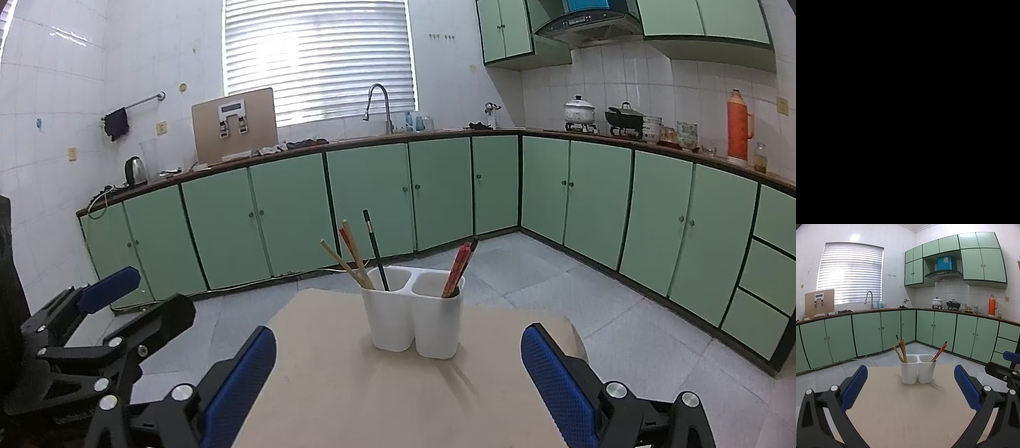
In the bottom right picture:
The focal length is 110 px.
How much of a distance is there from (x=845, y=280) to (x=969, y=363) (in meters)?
2.69

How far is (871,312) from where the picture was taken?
1589 mm

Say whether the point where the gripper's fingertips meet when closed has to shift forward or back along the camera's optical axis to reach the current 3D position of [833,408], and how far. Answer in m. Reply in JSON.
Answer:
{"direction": "back", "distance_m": 0.083}

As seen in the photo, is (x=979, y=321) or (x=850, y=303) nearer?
(x=979, y=321)

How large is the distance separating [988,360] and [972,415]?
1472 mm

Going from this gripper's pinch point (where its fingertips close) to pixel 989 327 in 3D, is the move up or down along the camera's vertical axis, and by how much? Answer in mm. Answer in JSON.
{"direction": "up", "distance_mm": 173}

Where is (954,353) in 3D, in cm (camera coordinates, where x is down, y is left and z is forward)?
(31.2, -84.1, 177.0)

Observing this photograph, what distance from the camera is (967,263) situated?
126.8 cm

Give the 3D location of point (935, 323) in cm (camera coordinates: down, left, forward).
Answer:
(-24.3, -52.0, 197.0)

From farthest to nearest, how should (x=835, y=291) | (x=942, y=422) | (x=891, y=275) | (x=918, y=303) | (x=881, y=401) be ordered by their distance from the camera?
(x=918, y=303)
(x=891, y=275)
(x=835, y=291)
(x=881, y=401)
(x=942, y=422)

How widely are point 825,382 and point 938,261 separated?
115.40 inches

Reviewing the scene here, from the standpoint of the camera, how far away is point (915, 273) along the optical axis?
7.147ft

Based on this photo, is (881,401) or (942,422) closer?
(942,422)

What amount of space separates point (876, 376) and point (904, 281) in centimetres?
258.9

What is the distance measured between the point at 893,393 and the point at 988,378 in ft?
4.47

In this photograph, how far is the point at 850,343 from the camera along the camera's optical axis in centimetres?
146.9

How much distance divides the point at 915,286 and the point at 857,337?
1959 millimetres

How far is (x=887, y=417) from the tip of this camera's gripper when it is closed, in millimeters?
287

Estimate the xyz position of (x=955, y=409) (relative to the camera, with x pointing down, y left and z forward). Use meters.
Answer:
(0.270, -0.173, 0.291)

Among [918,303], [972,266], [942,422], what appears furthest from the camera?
[918,303]

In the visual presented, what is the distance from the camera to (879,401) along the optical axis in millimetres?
341

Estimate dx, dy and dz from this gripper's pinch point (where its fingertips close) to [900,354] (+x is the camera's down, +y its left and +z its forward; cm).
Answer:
(28.5, 14.1, 174.7)

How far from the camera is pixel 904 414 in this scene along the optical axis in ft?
0.96

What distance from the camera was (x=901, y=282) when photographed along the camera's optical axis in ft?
8.07

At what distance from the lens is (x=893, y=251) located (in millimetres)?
2058

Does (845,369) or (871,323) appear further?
(871,323)

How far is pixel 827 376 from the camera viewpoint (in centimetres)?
106.8
